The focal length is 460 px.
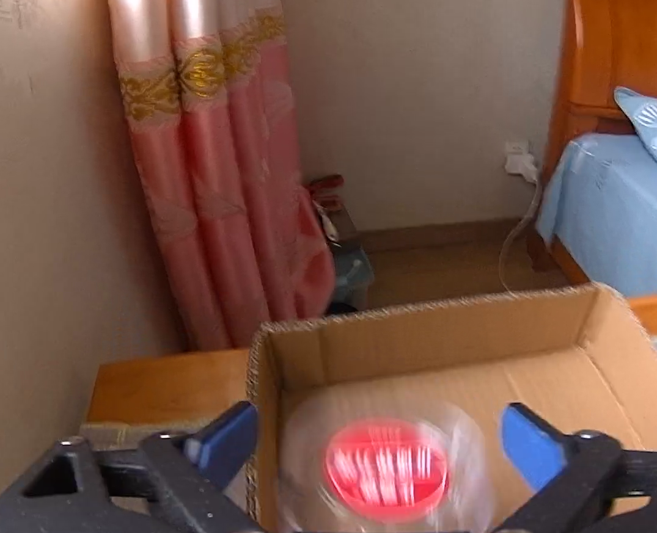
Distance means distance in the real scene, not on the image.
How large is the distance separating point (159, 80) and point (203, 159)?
105 millimetres

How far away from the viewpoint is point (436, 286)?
4.106 feet

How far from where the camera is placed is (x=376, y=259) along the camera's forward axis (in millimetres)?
1349

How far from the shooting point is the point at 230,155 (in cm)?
49.7

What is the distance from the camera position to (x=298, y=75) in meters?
1.072

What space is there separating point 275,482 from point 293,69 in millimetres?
1029

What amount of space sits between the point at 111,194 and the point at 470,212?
1.125 metres

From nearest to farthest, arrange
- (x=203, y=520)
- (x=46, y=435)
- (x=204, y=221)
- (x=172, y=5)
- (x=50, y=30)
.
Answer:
1. (x=203, y=520)
2. (x=46, y=435)
3. (x=50, y=30)
4. (x=172, y=5)
5. (x=204, y=221)

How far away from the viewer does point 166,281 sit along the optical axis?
629mm

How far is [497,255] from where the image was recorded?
1333mm

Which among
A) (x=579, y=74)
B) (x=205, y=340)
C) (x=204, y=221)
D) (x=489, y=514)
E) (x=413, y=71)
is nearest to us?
(x=489, y=514)

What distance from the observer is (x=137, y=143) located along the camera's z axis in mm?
456

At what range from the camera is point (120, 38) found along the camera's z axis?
38.9 cm

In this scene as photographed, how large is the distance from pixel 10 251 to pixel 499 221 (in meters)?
1.352

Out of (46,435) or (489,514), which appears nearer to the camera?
(489,514)

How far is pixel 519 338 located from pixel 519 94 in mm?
1065

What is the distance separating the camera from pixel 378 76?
109.1 cm

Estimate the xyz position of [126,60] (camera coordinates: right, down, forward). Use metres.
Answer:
(-0.209, -0.211, 0.398)

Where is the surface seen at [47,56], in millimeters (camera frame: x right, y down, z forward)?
(-258, -193, 323)

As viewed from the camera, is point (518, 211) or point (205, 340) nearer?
point (205, 340)

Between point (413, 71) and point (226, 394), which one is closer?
point (226, 394)

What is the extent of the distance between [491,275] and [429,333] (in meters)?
1.056

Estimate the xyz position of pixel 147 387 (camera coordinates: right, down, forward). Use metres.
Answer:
(-0.147, 0.093, 0.337)
